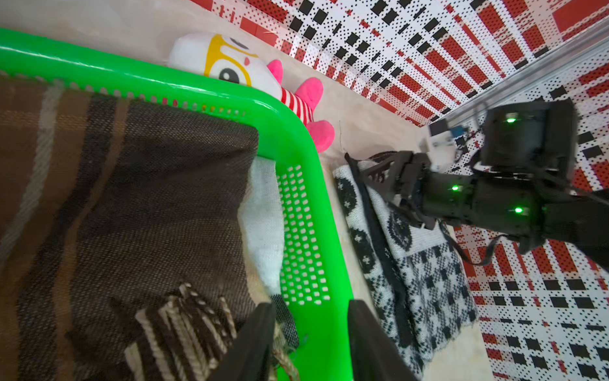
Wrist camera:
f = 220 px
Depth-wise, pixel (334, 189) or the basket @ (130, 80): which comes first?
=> The basket @ (130, 80)
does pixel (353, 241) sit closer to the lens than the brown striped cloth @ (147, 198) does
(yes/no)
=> No
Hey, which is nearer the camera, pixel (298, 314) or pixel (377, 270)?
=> Pixel (298, 314)
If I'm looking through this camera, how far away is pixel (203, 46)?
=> About 8.7 inches
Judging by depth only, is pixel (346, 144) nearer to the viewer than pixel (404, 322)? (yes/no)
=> No
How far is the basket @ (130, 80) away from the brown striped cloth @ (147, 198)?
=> About 3.4 inches
